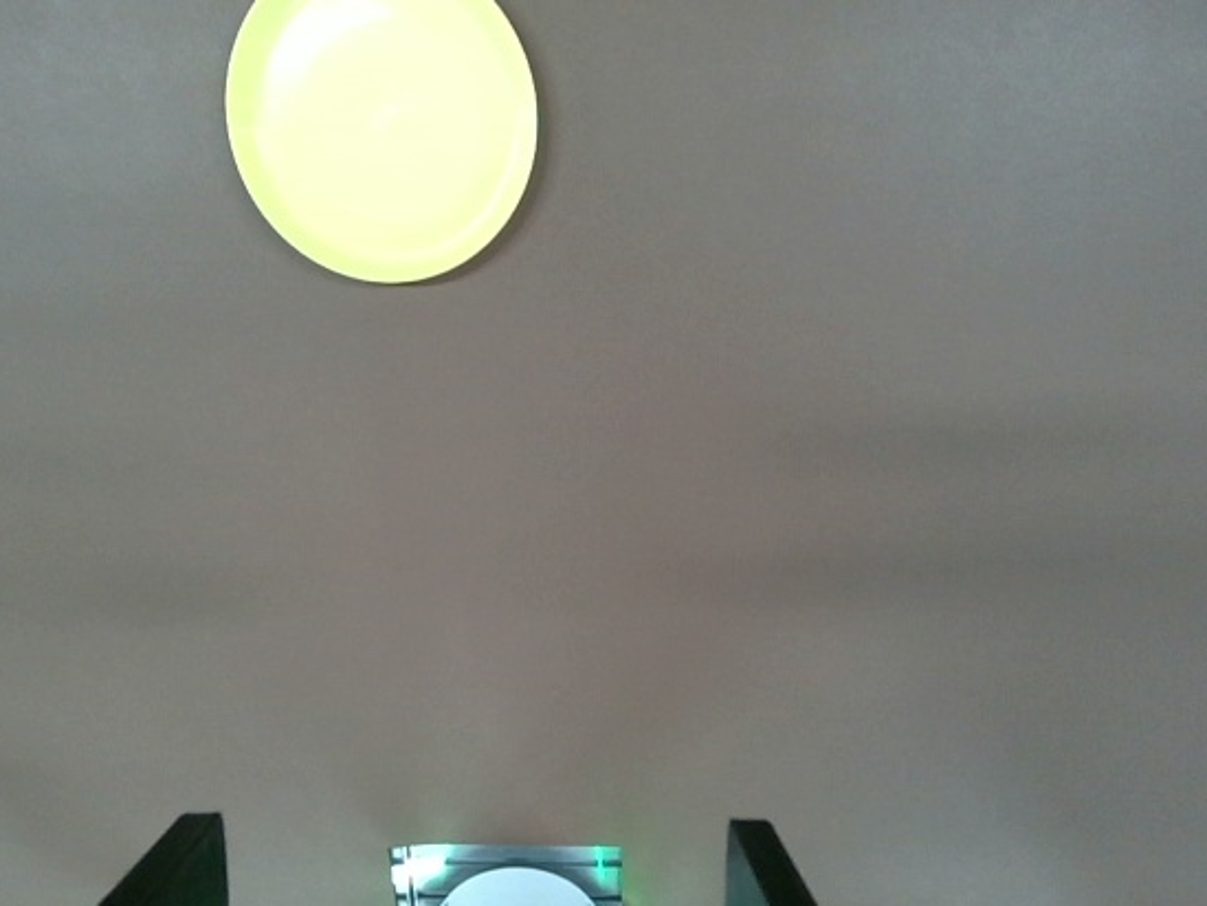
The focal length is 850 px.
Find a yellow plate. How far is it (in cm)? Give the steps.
Position in the image: (383, 115)
Edge pixels: (231, 141), (535, 141)
Apparent size = 535 − 231 = 304 px
Real size ≈ 18.4 cm
Depth = focal length × real size / apparent size = 850 × 18.4 / 304 = 51.4 cm
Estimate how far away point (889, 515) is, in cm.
60.6
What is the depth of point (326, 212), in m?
0.54
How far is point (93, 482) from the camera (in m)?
0.61
